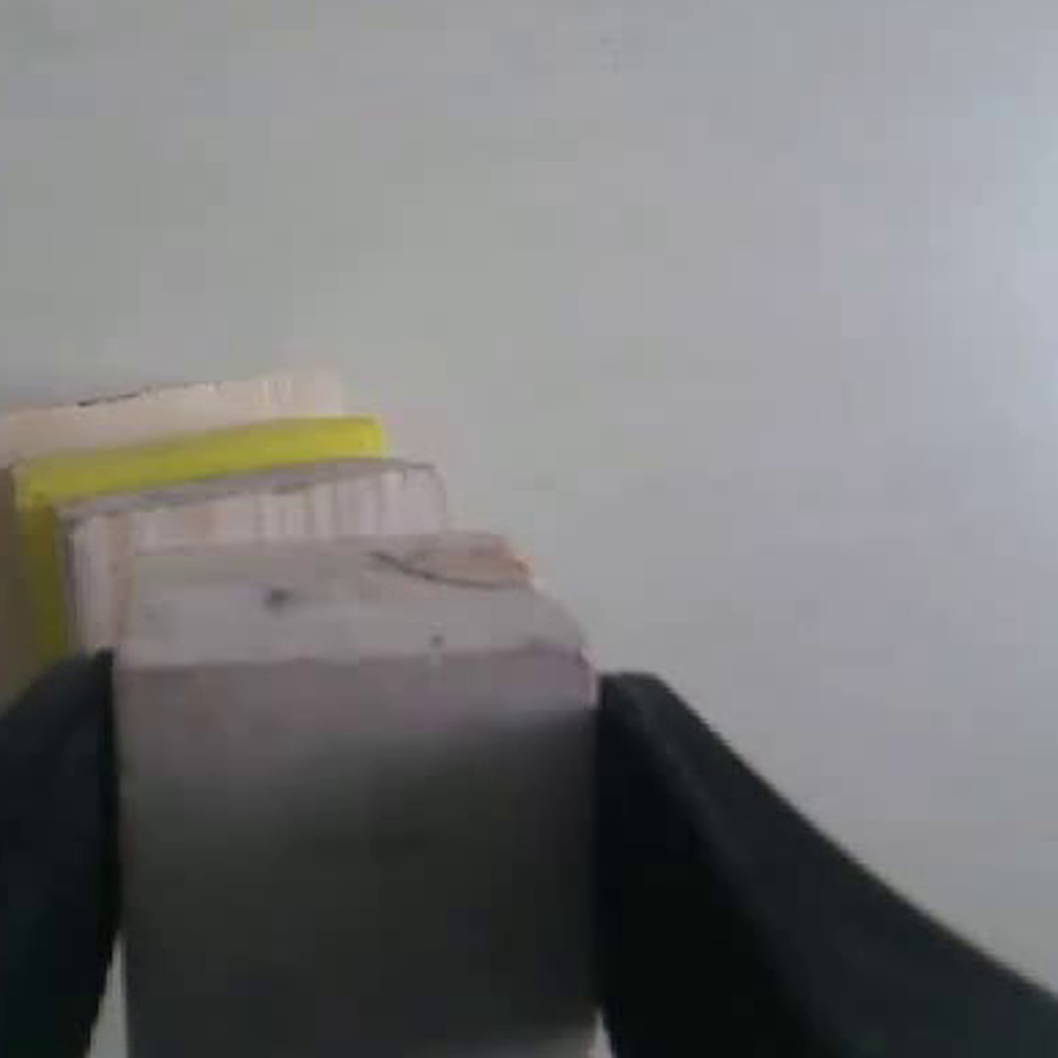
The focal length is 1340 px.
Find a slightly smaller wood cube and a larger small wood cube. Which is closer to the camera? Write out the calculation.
Slightly smaller wood cube: pixel (343, 497), depth ≈ 16.6 cm
Larger small wood cube: pixel (354, 716), depth ≈ 10.9 cm
Comparison: 10.9 < 16.6
Closer to the camera: larger small wood cube
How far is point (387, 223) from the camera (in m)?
0.36
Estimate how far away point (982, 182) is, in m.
0.41
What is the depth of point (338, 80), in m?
0.36
